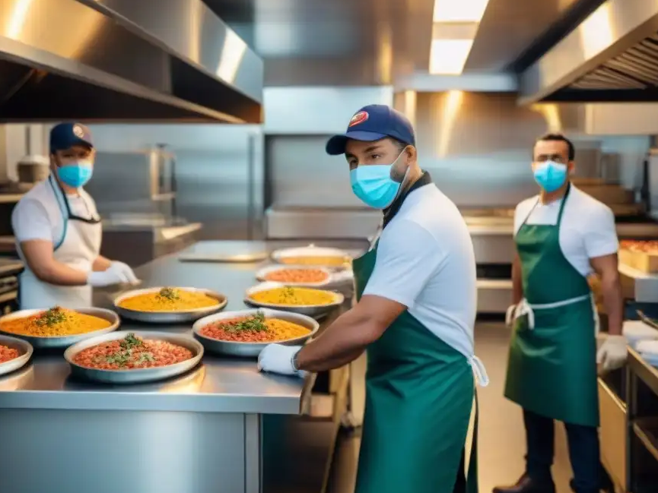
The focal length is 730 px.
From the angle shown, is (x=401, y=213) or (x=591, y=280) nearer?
(x=401, y=213)

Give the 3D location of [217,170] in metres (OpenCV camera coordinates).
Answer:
(-1.07, -0.73, 7.09)

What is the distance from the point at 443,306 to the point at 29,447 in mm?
1124

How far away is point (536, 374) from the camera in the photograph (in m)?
3.08

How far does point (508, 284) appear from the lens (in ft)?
21.3

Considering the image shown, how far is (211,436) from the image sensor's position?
5.77 ft

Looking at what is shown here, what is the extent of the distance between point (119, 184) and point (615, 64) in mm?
4551

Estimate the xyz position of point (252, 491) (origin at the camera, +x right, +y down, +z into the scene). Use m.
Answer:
(-0.18, 0.59, 1.76)

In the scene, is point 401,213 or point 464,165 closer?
point 401,213

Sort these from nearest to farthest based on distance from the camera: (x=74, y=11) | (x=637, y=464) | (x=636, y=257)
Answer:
(x=74, y=11), (x=637, y=464), (x=636, y=257)

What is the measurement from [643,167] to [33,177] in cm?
499

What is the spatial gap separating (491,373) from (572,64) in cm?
267

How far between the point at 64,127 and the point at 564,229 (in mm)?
2140

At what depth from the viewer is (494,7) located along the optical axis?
360cm

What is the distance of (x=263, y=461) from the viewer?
5.89 ft

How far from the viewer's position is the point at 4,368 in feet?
6.05

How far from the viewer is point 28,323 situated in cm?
233

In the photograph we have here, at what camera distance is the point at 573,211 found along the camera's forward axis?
304 cm

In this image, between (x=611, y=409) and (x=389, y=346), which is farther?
(x=611, y=409)

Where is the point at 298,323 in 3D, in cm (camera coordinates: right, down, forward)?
(-10, 26, 246)

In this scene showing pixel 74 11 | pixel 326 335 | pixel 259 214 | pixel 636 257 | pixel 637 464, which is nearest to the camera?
pixel 326 335

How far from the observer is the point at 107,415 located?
1766 mm

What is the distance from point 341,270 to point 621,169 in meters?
4.11
